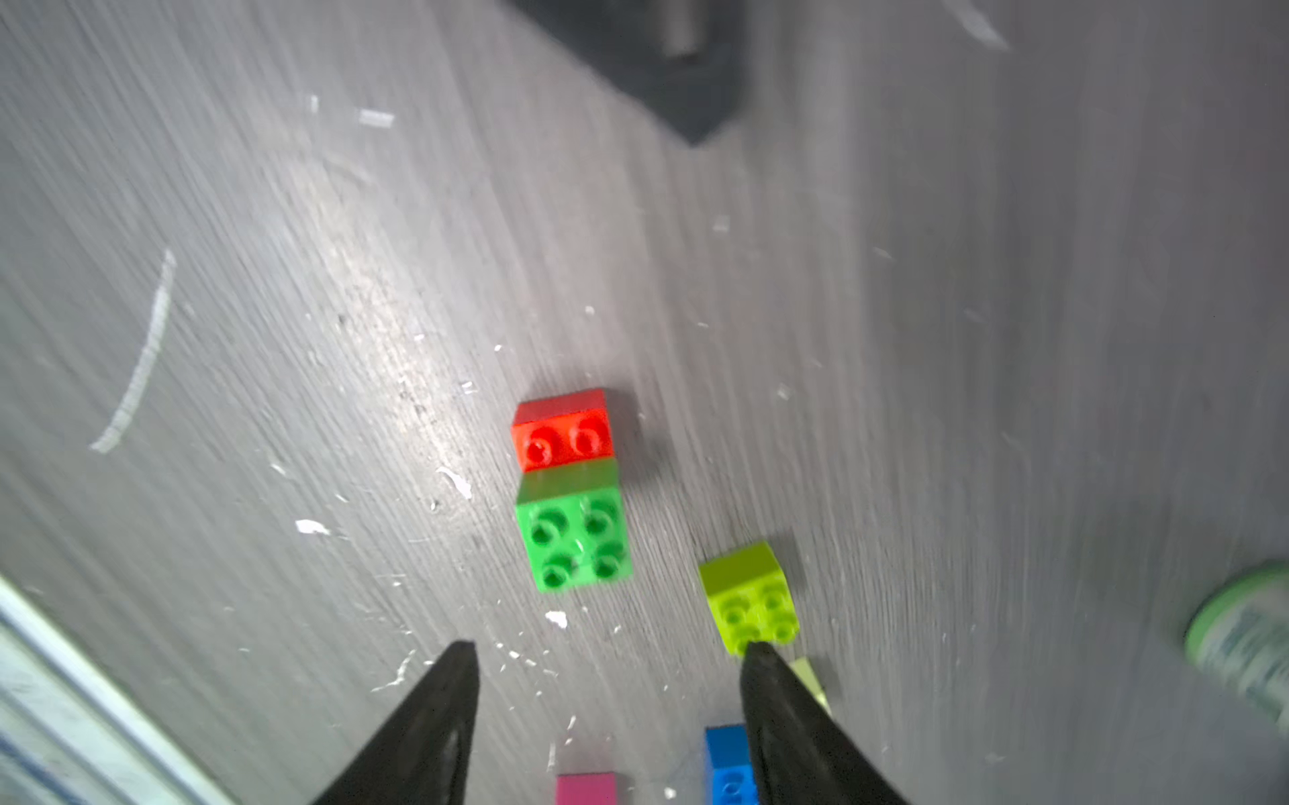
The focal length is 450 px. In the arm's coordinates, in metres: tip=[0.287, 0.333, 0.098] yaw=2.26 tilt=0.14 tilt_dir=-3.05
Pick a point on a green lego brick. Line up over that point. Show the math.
Green lego brick: pixel (577, 537)
Spot straight below the gripper: (614, 526)
Gap right in the image ≈ -0.011 m
Gap up in the image ≈ -0.004 m
Image right, in the arm's axes = (cos(yaw), sin(yaw)) = (cos(2.26), sin(2.26)) = (-0.636, 0.772)
Image up, in the arm's axes = (-sin(yaw), cos(yaw)) = (-0.772, -0.636)
Move = gap right * image right + gap up * image up = -0.011 * (-0.636, 0.772) + (-0.004) * (-0.772, -0.636) = (0.010, -0.006) m
Goal = tip + move = (0.287, 0.333) + (0.010, -0.006) = (0.297, 0.327) m
Distance to move = sqrt(0.010^2 + (-0.006)^2) = 0.012 m
Lined up before the move (within 0.02 m)? 0.012 < 0.02, so yes
